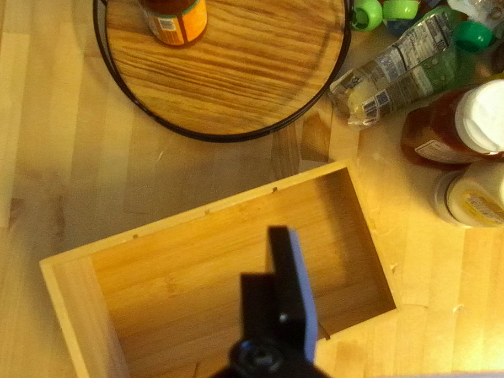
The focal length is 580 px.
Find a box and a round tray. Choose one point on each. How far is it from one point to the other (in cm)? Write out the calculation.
Box: pixel (146, 284), depth ~ 56.2 cm
Round tray: pixel (227, 88), depth ~ 55.1 cm
Offset across the image ~ 20.4 cm
Depth offset = 56.2 - 55.1 = 1.1 cm
Total distance = sqrt(offset across the image**2 + depth offset**2) = sqrt(20.4**2 + 1.1**2) = 20.4 cm
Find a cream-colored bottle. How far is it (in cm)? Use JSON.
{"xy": [496, 195], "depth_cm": 44.0}
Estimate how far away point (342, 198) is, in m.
0.55
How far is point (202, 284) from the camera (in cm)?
56.3
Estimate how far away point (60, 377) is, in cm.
57.4
